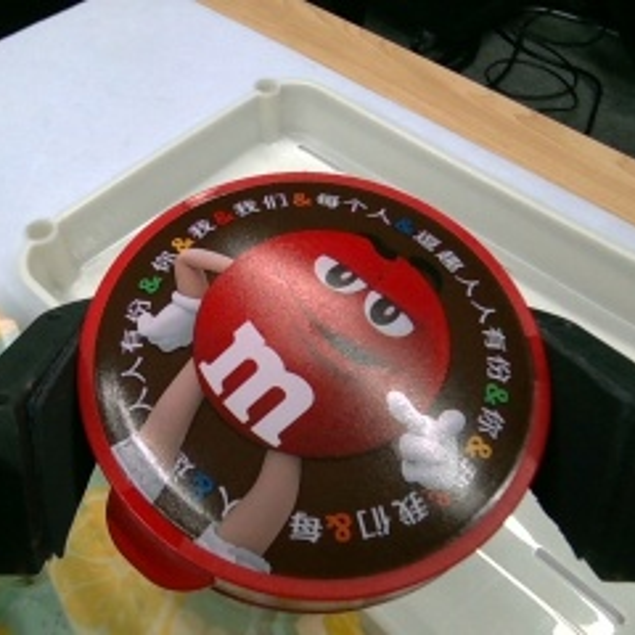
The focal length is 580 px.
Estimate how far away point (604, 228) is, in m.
0.321
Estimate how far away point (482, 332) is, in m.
0.088
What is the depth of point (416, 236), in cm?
9.7
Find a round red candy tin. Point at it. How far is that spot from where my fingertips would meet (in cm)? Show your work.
Where the fingertips would meet: at (292, 361), depth ≈ 11.2 cm
Round red candy tin: at (313, 379), depth ≈ 8.4 cm
Forward = object depth − fingertip depth = 8.4 − 11.2 = -2.8 cm
Right of the fingertips ≈ 0.1 cm
Down from the fingertips ≈ 0.1 cm
Straight-line distance = √(forward² + right² + down²) = √((-2.8)² + 0.1² + 0.1²) = 2.8 cm
